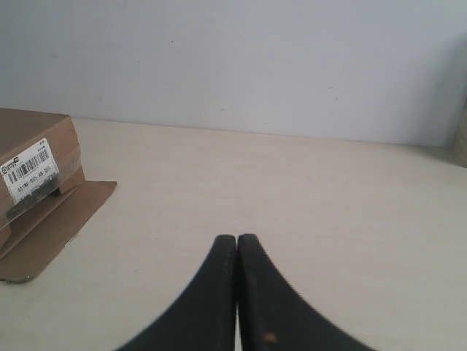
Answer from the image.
Along where the gripper points, the separation between its tips and the box at column 47, row 199 is 32.1 centimetres.
Measured against the claw, the box at column 47, row 199 lies left.
